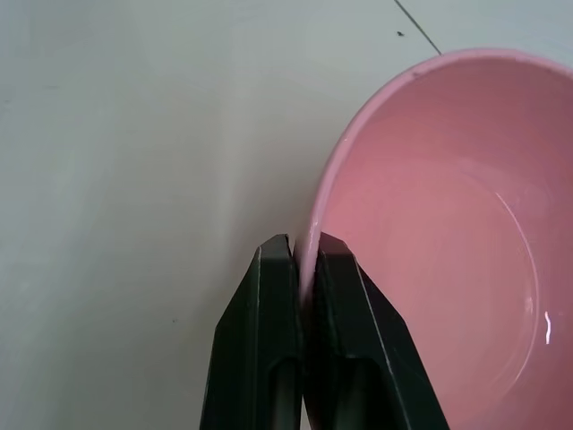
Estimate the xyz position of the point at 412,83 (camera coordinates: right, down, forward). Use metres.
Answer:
(0.031, -0.031, 0.082)

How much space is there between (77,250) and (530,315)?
0.623ft

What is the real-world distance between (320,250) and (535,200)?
0.393 ft

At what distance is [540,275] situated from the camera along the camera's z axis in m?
0.15

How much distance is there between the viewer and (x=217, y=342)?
0.06m

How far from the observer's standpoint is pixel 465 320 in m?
0.13

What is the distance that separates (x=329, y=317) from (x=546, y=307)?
131 millimetres

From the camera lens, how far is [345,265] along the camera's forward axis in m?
0.07

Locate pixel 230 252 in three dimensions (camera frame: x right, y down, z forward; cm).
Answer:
(-2.3, 1.7, 15.6)

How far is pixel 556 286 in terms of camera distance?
0.472 feet

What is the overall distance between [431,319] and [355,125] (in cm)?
8.7

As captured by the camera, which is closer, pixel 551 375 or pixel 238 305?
pixel 238 305

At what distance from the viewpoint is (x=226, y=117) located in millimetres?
183

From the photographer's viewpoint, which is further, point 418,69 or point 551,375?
point 551,375

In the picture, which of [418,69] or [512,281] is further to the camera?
[512,281]

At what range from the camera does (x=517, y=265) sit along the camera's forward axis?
5.66 inches

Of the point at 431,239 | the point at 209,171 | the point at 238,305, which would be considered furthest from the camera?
the point at 209,171

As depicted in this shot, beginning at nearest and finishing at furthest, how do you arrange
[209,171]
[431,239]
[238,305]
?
[238,305]
[431,239]
[209,171]

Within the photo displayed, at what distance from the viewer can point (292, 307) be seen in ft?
0.21

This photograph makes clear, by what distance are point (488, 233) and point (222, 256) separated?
0.11m

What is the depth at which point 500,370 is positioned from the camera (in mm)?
137

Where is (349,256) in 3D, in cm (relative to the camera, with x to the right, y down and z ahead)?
(1.4, 0.9, 7.2)

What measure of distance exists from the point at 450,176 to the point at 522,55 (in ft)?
0.18
